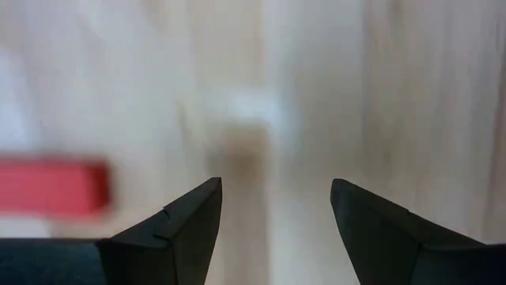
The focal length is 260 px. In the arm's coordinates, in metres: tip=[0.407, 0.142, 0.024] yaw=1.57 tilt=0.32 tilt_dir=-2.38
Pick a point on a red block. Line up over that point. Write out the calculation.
Red block: pixel (51, 188)
Spot straight below the gripper: (282, 181)
Offset right in the image ~ -0.113 m
Offset up in the image ~ -0.005 m
Image right, in the arm's axes = (cos(yaw), sin(yaw)) = (cos(1.57), sin(1.57)) = (0.001, 1.000)
Image up, in the arm's axes = (-sin(yaw), cos(yaw)) = (-1.000, 0.001)
Move = offset right * image right + offset up * image up = -0.113 * (0.001, 1.000) + (-0.005) * (-1.000, 0.001) = (0.005, -0.113) m
New position = tip + move = (0.407, 0.142) + (0.005, -0.113) = (0.412, 0.029) m
Length of the move = sqrt(0.005**2 + (-0.113)**2) = 0.113 m
Lined up before moving (within 0.02 m)? 0.113 >= 0.02, so no
